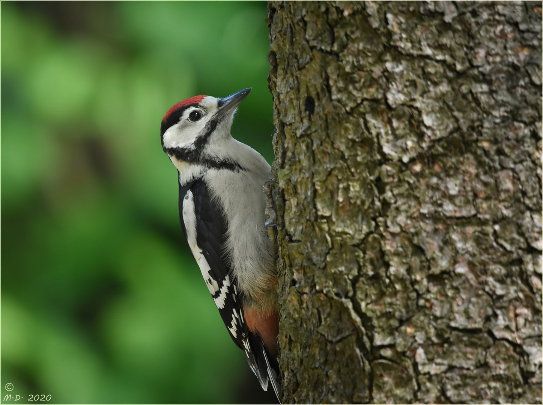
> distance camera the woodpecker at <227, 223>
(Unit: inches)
19.0
